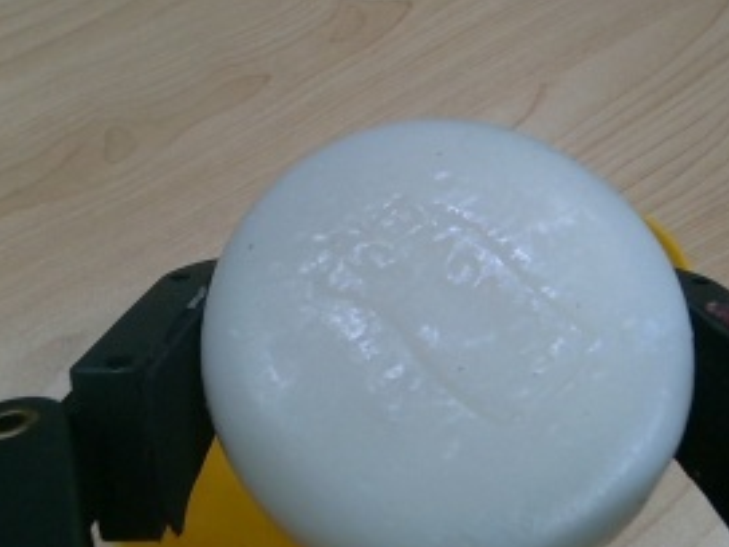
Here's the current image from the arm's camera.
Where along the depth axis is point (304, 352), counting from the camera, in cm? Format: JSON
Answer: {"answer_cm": 6.5}
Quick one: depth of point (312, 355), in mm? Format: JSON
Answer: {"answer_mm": 65}
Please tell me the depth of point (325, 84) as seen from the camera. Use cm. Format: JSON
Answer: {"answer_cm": 21.3}
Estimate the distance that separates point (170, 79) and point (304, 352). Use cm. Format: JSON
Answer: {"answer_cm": 17.8}
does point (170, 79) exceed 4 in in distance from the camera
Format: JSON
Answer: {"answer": true}
